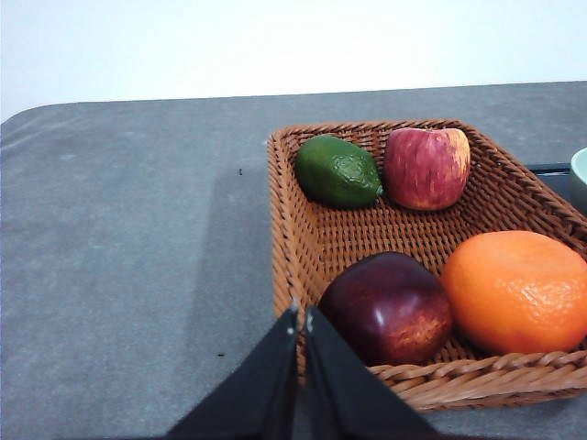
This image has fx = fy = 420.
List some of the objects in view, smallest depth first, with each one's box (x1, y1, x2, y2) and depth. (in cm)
1. red apple: [318, 252, 452, 366], 19.6 cm
2. orange fruit: [441, 231, 587, 354], 20.4 cm
3. brown wicker basket: [268, 119, 587, 411], 31.4 cm
4. red apple: [383, 127, 471, 210], 32.9 cm
5. green avocado: [294, 135, 382, 208], 34.8 cm

